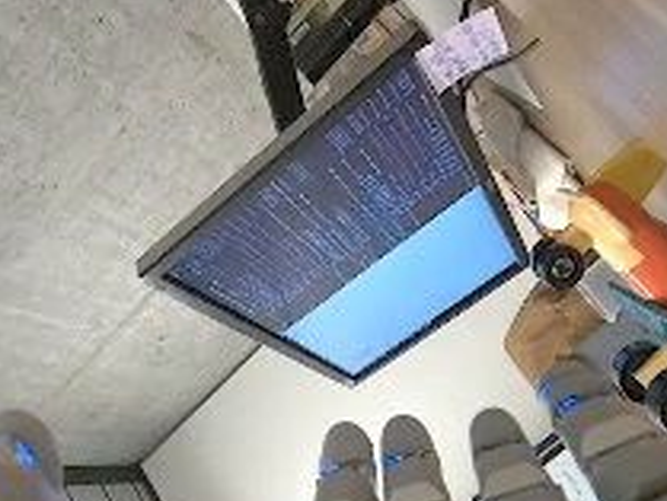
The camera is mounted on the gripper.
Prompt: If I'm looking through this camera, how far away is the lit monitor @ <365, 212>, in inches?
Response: Approximately 34.6 inches

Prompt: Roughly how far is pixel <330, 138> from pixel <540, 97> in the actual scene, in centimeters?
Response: Approximately 30.3 centimeters

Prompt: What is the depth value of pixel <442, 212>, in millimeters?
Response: Approximately 957 millimeters

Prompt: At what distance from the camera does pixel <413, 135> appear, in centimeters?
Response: Approximately 82.5 centimeters

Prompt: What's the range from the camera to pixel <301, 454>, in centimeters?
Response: Approximately 241.7 centimeters

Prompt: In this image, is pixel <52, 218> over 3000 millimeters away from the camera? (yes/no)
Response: No

